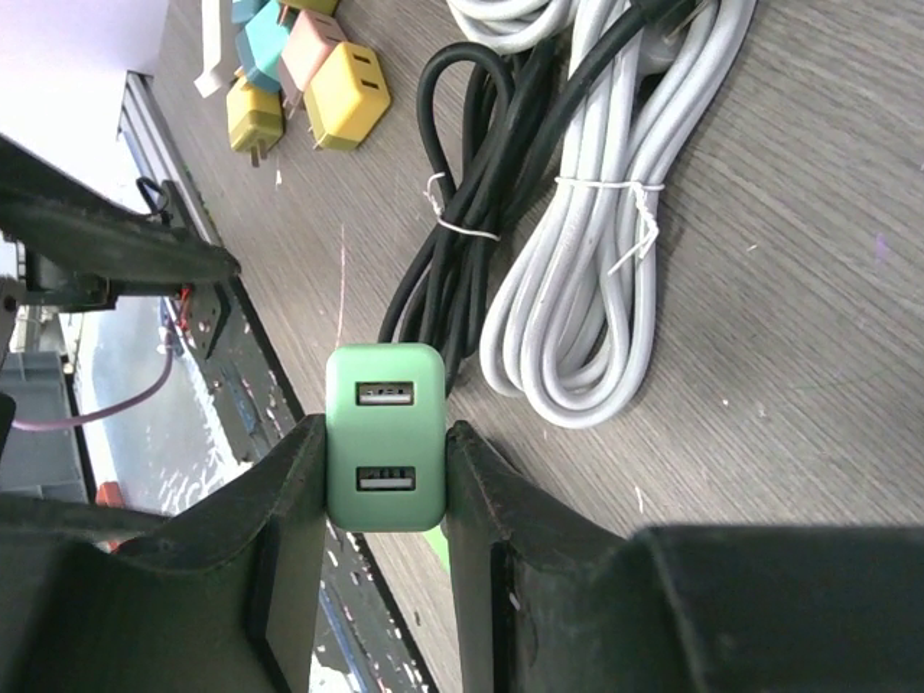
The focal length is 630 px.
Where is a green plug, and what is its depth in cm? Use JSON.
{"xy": [386, 407], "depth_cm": 13.1}
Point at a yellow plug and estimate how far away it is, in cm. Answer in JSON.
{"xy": [348, 100], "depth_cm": 33.4}
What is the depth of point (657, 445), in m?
0.23
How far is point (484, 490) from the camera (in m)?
0.10
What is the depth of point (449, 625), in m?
0.33
